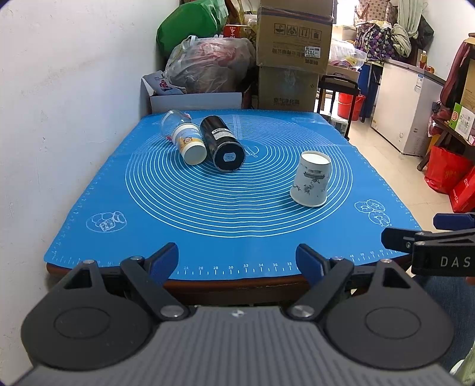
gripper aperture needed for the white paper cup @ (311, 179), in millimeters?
It's about 61 mm across.
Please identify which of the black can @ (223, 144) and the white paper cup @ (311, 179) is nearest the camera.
That's the white paper cup.
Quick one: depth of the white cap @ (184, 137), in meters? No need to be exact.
Looks like 0.47 m.
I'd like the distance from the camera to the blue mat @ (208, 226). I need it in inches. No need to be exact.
Somewhere near 13 in.
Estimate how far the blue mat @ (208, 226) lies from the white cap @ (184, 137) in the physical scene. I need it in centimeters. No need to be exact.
Close to 23 cm.
